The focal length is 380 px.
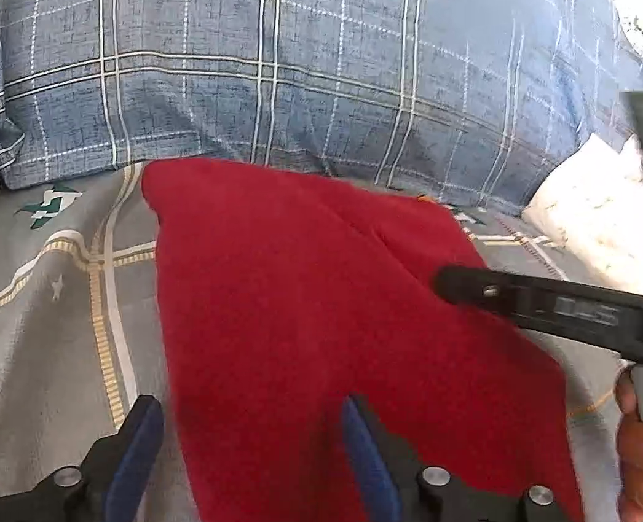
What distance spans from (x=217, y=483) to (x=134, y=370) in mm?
90

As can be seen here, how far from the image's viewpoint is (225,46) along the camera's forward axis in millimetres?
288

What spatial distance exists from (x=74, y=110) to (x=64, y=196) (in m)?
0.081

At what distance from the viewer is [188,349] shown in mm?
132

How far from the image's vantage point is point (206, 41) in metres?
0.281

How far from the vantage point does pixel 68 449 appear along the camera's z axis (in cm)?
12.5

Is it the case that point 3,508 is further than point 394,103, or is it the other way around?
point 394,103

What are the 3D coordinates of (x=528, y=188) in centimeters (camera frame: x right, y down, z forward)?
(28.2, -10.2, 45.5)

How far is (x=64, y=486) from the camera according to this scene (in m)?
0.055

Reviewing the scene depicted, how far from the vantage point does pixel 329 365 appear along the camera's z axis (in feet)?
0.452

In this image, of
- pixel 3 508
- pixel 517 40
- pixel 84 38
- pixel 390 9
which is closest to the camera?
pixel 3 508

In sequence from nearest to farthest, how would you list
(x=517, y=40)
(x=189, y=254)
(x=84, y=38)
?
(x=189, y=254) < (x=84, y=38) < (x=517, y=40)

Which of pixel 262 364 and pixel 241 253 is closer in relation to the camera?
pixel 262 364

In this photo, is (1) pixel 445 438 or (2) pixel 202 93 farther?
(2) pixel 202 93

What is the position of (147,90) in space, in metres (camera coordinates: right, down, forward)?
(-0.141, -0.151, 0.279)

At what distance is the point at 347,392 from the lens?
13.2 cm

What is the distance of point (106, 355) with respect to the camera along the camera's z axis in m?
0.168

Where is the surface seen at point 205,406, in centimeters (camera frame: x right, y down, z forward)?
(-3.9, 5.0, 11.9)

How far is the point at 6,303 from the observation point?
175 mm

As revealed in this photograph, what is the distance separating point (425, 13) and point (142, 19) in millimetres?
276

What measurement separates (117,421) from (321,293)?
11.0 cm

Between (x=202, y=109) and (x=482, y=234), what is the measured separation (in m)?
0.297

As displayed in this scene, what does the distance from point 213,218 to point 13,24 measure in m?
0.302
